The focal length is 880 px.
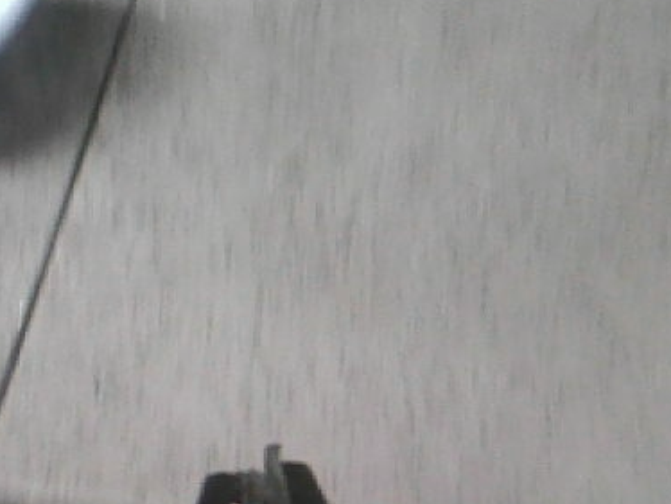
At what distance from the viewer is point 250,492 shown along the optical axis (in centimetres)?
10.3

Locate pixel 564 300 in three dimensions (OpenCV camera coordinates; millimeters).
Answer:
(82, 18, 332)

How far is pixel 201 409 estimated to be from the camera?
11.40 inches

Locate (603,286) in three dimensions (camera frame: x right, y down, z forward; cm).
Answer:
(9.8, 1.3, 33.8)

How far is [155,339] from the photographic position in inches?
11.93

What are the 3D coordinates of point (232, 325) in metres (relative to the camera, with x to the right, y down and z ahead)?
(-0.036, 0.026, 0.310)

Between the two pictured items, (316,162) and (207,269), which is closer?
(207,269)

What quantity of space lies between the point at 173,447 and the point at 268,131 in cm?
14.4

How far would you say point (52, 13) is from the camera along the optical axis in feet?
1.294

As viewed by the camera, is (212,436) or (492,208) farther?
(492,208)

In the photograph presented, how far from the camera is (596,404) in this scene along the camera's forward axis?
1.009ft

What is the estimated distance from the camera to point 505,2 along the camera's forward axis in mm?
430

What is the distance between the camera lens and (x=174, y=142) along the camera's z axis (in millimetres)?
358

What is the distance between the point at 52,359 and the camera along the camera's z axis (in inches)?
11.58

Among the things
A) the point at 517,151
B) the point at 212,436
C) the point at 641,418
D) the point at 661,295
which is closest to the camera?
the point at 212,436

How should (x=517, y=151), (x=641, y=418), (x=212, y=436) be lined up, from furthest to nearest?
(x=517, y=151) → (x=641, y=418) → (x=212, y=436)

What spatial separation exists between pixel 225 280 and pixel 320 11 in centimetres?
15.6

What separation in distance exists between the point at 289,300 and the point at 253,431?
0.053m

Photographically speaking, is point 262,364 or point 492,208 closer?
point 262,364

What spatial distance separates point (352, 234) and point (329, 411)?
2.98 inches

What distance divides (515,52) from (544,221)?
3.76 inches

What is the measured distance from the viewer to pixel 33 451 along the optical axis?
0.274 meters

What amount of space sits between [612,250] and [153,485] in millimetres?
193
